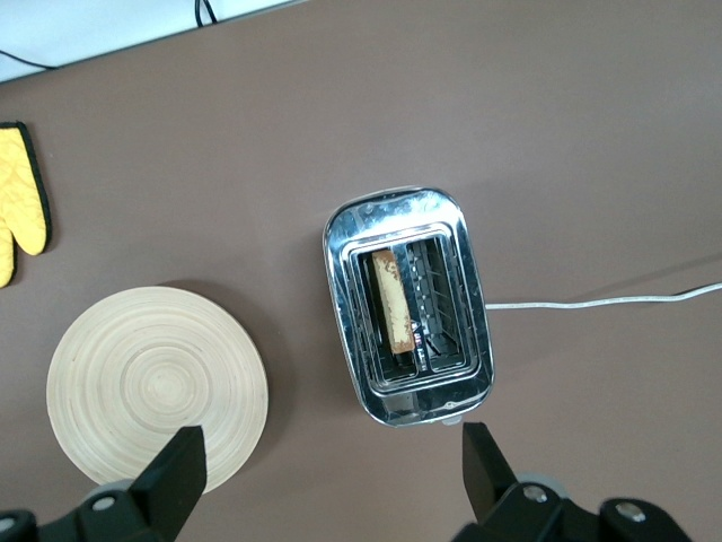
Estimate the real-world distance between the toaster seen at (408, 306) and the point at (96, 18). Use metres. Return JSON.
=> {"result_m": 0.557}
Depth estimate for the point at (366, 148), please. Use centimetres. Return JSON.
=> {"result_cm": 62.1}
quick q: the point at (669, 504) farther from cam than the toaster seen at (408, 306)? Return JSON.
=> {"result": true}
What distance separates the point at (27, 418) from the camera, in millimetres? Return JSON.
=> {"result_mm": 643}
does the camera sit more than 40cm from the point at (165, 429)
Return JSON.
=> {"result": true}
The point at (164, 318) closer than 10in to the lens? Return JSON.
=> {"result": false}
